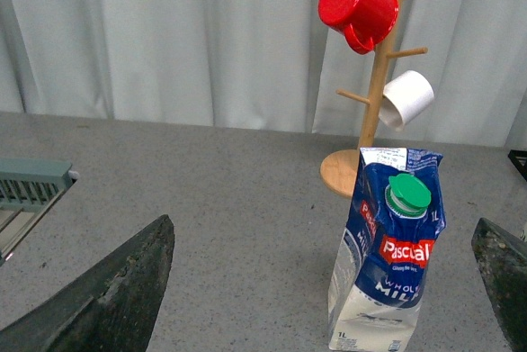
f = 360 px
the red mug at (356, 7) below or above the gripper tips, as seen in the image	above
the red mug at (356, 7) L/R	right
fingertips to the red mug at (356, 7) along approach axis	0.345 m
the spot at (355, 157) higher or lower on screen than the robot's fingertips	higher
